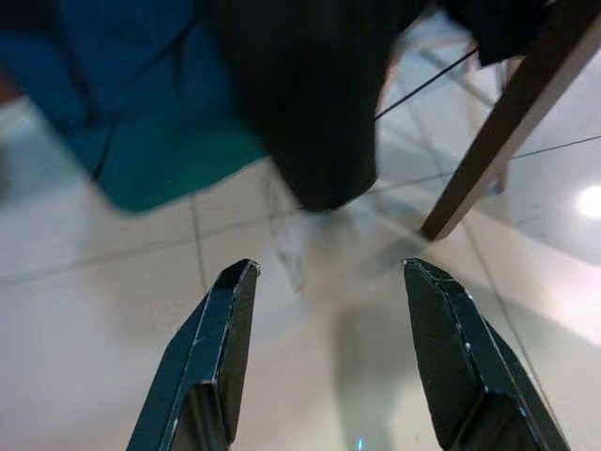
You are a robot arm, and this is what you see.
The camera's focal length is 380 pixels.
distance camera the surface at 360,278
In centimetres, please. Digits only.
82
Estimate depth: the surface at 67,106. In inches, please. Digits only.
6
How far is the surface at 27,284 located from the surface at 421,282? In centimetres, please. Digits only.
100
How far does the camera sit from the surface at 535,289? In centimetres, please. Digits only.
79
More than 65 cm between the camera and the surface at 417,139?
yes
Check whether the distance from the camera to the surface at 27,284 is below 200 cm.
yes
